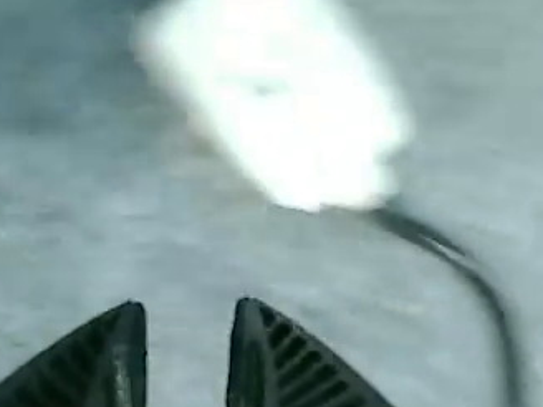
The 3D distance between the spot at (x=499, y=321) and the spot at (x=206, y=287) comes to 7.3 centimetres.
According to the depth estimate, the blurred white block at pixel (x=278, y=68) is 16.3 centimetres from the camera.
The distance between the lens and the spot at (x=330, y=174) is 17.0 centimetres.
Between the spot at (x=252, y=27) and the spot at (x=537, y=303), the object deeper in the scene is the spot at (x=537, y=303).
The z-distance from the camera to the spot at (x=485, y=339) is 18.8 centimetres.
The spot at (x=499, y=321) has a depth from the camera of 18.8 centimetres.
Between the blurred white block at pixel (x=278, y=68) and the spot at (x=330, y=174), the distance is 2.7 centimetres.
